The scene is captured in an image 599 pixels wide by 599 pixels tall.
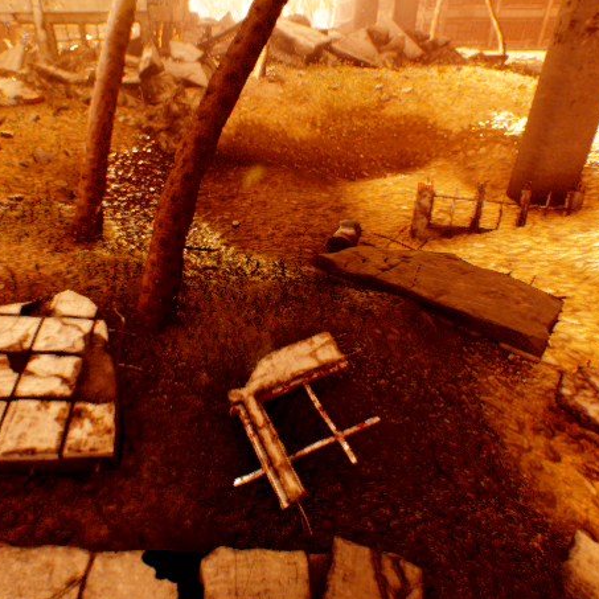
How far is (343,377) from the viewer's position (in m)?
5.43

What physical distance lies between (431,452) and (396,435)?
0.43m

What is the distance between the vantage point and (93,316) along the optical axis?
4.81m

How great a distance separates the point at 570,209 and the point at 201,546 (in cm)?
1268

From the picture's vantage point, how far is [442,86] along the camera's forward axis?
58.8 feet

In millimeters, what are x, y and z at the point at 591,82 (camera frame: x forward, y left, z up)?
(11063, -7389, 5589)

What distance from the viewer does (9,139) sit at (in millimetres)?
9530

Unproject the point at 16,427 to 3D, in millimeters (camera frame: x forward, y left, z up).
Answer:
(3628, 2499, -1117)

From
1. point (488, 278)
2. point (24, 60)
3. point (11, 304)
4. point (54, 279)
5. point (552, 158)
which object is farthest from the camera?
point (24, 60)

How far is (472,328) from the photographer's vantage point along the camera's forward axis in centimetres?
656

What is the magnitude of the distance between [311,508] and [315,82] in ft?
54.5

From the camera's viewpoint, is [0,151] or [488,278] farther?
[0,151]

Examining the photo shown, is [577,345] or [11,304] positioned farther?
[577,345]

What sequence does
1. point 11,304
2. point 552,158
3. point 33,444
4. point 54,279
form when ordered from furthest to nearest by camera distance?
1. point 552,158
2. point 54,279
3. point 11,304
4. point 33,444

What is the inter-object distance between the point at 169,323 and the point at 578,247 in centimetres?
984

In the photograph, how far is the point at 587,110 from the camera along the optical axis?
1147cm

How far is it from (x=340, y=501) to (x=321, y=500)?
18 cm

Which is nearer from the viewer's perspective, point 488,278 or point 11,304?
point 11,304

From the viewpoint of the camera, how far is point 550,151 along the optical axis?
39.5ft

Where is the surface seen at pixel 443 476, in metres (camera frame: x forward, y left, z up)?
(5.05, -1.53, -1.89)

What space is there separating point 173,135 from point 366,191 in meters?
6.75

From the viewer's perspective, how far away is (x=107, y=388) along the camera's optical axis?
13.8 ft

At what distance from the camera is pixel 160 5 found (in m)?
19.4
